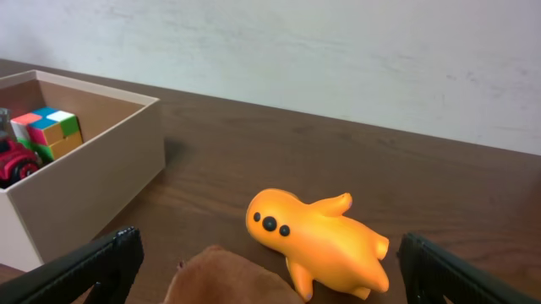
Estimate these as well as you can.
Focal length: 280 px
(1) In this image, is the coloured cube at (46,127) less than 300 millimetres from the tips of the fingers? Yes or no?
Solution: No.
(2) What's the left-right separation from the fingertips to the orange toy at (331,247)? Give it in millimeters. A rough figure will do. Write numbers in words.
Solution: Right by fifty-four millimetres.
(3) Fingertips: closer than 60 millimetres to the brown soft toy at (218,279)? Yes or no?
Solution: No.
